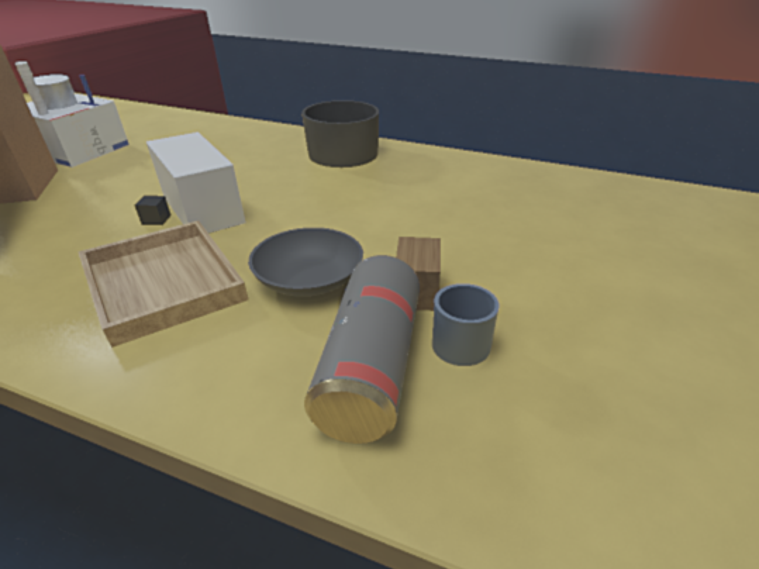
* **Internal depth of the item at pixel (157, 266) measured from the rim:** 1.3 centimetres
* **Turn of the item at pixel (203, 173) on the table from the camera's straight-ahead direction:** 32 degrees
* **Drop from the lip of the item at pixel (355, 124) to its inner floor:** 4.9 centimetres
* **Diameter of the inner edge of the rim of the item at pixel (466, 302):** 3.9 centimetres
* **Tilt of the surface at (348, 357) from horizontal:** 8 degrees
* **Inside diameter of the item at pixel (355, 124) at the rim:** 9.1 centimetres
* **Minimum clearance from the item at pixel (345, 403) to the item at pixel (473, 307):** 1.3 centimetres
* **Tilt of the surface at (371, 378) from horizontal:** 26 degrees
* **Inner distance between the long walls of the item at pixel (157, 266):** 9.5 centimetres
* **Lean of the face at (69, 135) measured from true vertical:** 0 degrees
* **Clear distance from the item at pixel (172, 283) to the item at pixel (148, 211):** 4.5 centimetres
